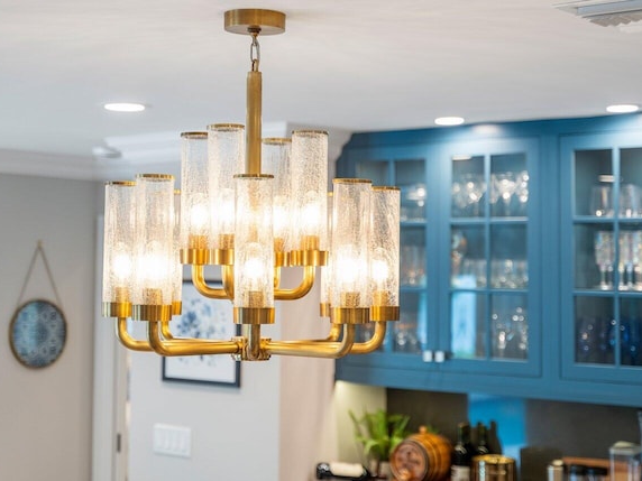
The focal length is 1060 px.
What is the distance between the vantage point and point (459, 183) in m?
4.27

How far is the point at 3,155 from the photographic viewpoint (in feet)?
16.8

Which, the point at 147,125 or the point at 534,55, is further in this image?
the point at 147,125

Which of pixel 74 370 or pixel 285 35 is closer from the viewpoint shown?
pixel 285 35

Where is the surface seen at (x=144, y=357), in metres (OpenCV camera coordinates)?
(-0.80, 0.53, 4.81)

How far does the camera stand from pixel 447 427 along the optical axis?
15.7ft

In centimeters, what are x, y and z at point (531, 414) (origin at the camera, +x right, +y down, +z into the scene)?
(91, 75, 457)

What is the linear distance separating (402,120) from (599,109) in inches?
29.8

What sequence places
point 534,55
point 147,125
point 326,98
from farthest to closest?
1. point 147,125
2. point 326,98
3. point 534,55

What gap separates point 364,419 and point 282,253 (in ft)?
8.51

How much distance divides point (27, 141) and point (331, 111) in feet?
5.36

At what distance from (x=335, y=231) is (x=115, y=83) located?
1.34m

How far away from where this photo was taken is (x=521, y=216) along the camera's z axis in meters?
4.13

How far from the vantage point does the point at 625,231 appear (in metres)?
3.91

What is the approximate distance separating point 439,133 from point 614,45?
1.60 meters

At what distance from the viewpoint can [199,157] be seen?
2337 millimetres

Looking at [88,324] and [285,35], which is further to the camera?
[88,324]

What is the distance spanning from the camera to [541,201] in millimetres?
4059

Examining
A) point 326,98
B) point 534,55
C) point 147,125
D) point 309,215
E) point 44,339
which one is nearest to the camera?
point 309,215

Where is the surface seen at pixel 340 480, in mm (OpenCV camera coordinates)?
(82, 1008, 4437)

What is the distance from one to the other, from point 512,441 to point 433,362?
0.61 metres

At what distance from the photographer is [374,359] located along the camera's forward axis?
4.50 meters

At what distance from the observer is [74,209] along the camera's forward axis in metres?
5.54
